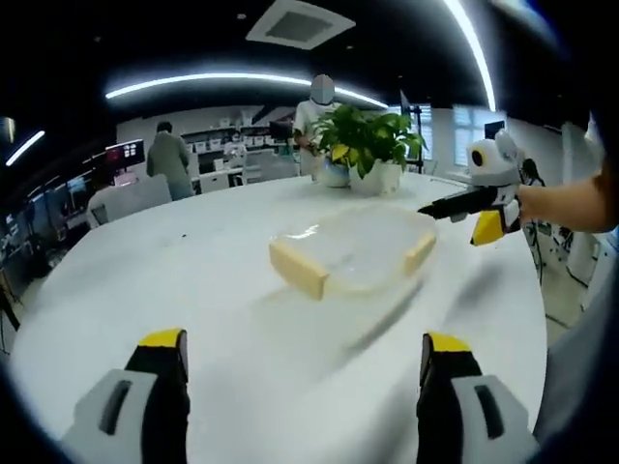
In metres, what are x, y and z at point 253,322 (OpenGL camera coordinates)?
(-0.049, -0.077, -0.175)

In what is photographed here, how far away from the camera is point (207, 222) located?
0.47m

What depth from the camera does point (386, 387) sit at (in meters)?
0.11

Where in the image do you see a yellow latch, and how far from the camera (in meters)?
(298, 272), 0.138 meters

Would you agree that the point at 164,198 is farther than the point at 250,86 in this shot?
No

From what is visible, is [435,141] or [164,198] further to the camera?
[435,141]

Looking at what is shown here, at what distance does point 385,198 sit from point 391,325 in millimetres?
524

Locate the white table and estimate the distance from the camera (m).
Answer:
(193, 261), 0.286 m

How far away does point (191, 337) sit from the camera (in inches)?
5.97

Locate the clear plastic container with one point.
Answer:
(353, 253)

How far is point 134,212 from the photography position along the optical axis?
3.106 ft

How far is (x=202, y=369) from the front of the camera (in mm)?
122

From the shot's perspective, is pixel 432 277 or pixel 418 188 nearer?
pixel 432 277

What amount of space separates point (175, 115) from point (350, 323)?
19.562 ft

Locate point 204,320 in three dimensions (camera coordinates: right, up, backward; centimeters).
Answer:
(-10.1, -8.0, -17.4)

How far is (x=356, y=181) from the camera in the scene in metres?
0.67

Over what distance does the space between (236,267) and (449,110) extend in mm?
5825

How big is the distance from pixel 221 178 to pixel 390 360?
3019 mm

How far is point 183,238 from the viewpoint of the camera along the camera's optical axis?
14.91 inches

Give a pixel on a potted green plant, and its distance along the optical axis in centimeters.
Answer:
[372,145], 55.7 centimeters

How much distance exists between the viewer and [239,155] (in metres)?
4.03
